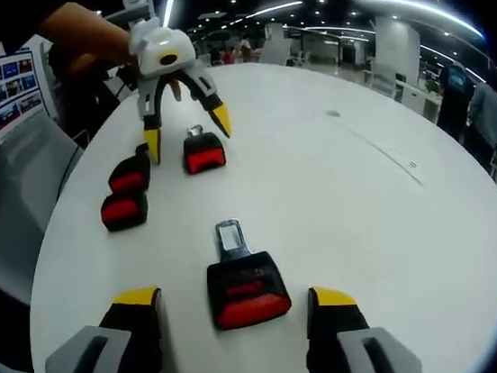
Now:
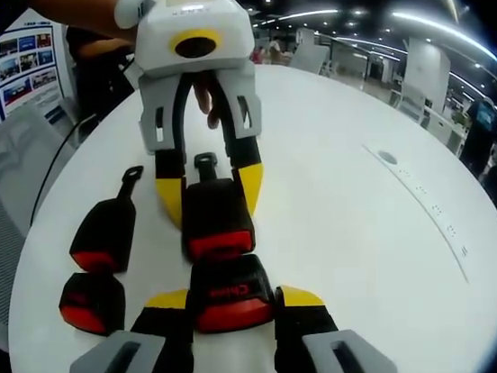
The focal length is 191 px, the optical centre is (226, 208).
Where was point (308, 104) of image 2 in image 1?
[269, 89]
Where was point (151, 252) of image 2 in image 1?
[160, 175]
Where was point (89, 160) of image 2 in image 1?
[99, 149]
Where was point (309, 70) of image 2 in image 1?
[277, 63]
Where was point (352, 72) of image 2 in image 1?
[325, 60]
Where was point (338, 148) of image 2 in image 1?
[287, 111]
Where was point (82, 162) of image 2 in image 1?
[93, 151]
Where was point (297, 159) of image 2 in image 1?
[253, 120]
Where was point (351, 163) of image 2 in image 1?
[296, 118]
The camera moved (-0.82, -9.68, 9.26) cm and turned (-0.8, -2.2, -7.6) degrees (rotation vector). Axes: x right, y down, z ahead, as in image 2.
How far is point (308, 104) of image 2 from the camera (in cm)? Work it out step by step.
Match in image 1: (269, 89)
Lens distortion: too large to triangulate
Depth by eye ≈ 41.9 cm
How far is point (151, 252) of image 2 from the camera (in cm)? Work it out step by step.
Match in image 1: (160, 175)
Lens distortion: too large to triangulate
Depth by eye ≈ 15.3 cm
